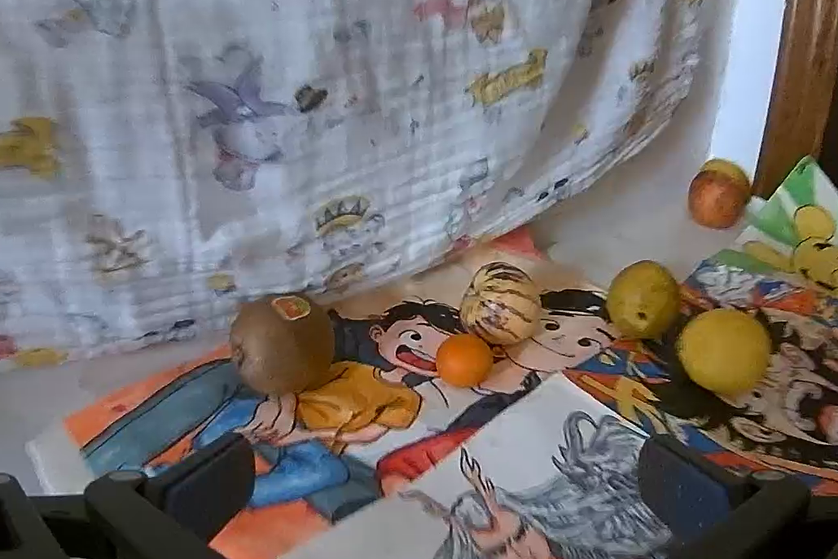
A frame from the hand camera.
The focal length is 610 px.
### In image coordinates, must the orange at (x=466, y=358) move up or down to reach the patterned cloth at (x=158, y=26)?
Up

### Compared with the patterned cloth at (x=158, y=26), is the striped tan melon on the right or the left in the picture?
Right

### Would a finger opening of 2 inches be too small for the orange at (x=466, y=358)?
No

### The striped tan melon is fixed in place. Closer to the camera or farther from it: which way does the patterned cloth at (x=158, y=26) have to go to reach it?
Farther

